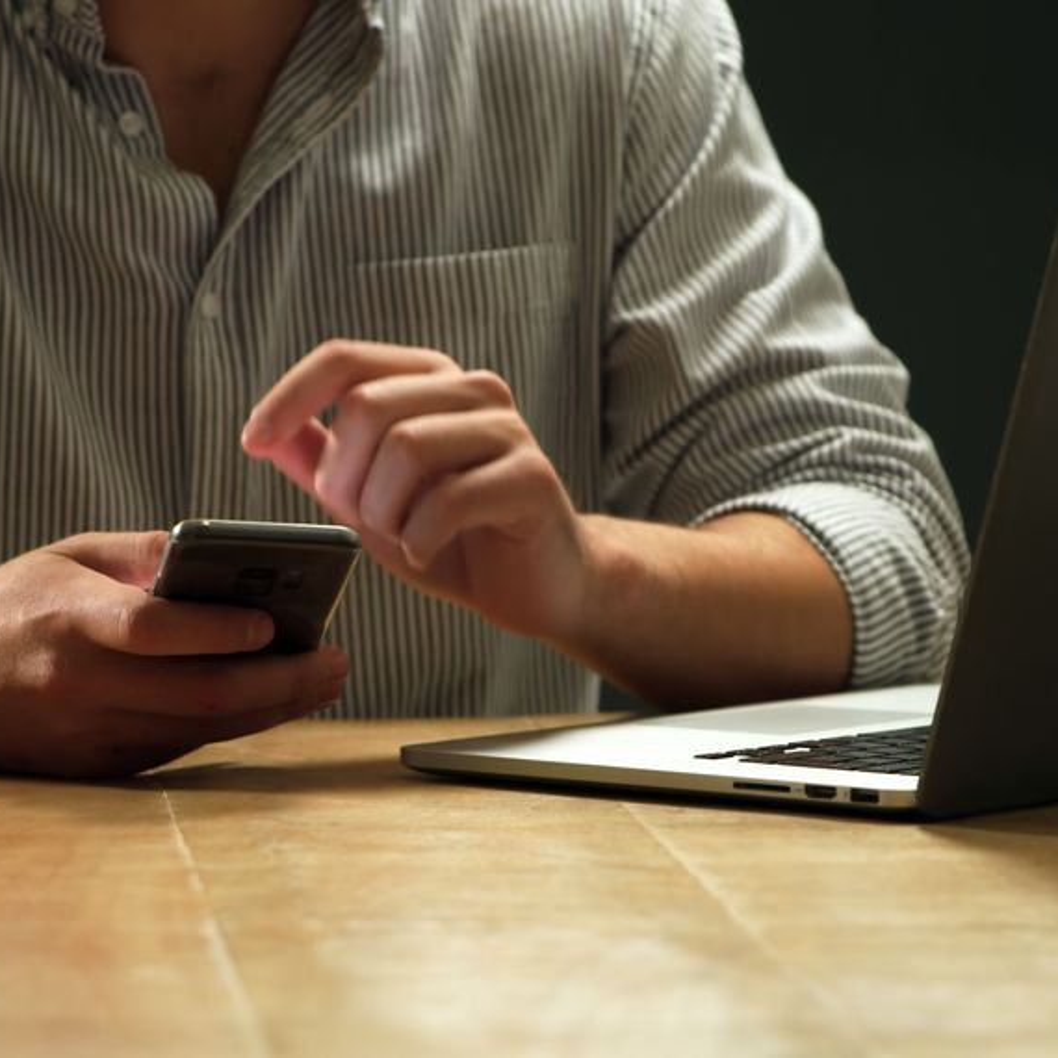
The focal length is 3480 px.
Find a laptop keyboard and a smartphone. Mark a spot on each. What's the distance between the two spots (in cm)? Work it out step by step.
Laptop keyboard: pixel (843, 752), depth ≈ 149.0 cm
Smartphone: pixel (262, 572), depth ≈ 145.8 cm
Offset across the image ≈ 25.8 cm
Depth offset = 149.0 − 145.8 = 3.2 cm
Total distance = √(offset across the image² + depth offset²) = √(25.8² + 3.2²) = 26.0 cm
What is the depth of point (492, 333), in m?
2.064
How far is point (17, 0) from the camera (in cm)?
193.9
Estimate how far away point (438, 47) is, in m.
2.067
